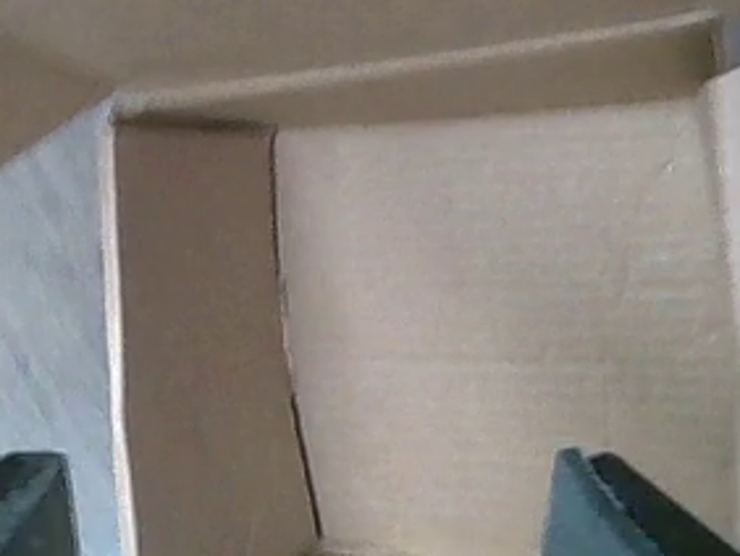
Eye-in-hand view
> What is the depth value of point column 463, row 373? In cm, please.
around 22.1 centimetres
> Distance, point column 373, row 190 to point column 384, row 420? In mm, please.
around 50 millimetres
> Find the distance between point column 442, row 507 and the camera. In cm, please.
around 22.5 centimetres
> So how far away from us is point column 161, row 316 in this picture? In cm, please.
around 19.7 centimetres
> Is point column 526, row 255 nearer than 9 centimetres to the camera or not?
no
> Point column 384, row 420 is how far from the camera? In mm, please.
around 228 millimetres
